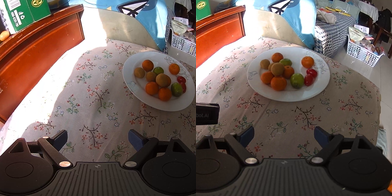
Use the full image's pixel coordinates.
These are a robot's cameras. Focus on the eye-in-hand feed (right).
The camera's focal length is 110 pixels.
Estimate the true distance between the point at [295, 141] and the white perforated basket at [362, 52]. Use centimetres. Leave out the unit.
115.3
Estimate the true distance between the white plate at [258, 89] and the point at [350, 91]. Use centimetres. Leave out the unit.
21.6
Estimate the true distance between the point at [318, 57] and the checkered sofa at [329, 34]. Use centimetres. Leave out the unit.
34.1
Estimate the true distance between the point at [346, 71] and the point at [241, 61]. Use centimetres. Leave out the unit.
31.7
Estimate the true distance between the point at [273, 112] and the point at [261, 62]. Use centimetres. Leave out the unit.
13.6
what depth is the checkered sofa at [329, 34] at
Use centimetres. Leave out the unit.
52.2
